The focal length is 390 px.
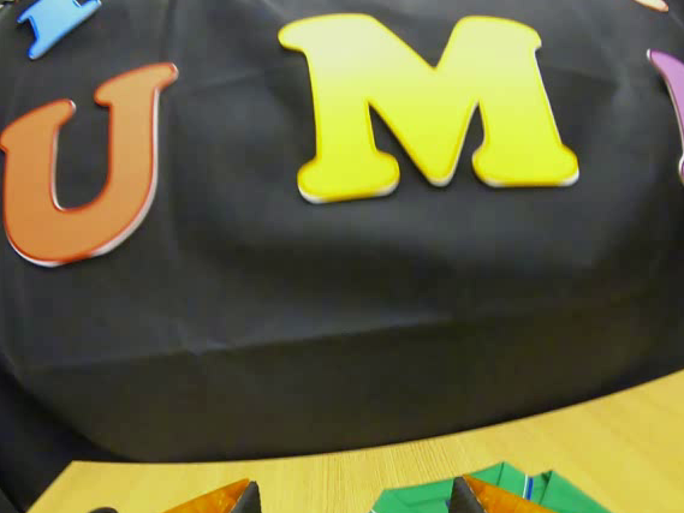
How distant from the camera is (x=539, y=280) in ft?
1.380

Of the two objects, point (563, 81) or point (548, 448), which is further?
point (563, 81)

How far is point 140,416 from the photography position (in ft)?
1.354

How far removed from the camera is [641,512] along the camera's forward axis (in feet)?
0.625

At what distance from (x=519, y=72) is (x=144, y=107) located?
465 millimetres

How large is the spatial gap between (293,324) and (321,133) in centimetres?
24.4

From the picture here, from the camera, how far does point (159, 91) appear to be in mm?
418

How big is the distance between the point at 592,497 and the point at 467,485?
0.893 feet

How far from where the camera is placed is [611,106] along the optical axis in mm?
379

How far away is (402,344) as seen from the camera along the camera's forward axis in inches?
16.36

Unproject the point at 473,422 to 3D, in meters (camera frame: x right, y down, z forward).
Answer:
(0.172, 0.238, 0.432)

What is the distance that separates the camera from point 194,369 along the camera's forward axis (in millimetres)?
409

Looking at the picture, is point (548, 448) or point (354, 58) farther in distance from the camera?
point (354, 58)

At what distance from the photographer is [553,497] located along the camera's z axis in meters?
0.242

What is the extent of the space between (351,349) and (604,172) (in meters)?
0.402

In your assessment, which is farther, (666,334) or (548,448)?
(666,334)

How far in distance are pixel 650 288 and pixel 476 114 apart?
338 millimetres

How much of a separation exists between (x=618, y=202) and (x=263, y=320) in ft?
1.515

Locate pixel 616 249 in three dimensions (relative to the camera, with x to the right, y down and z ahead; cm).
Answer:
(34.3, -3.1, 40.1)

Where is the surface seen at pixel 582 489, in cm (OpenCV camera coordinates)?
(23.7, 24.1, 25.1)

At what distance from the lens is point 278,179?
41.7 cm
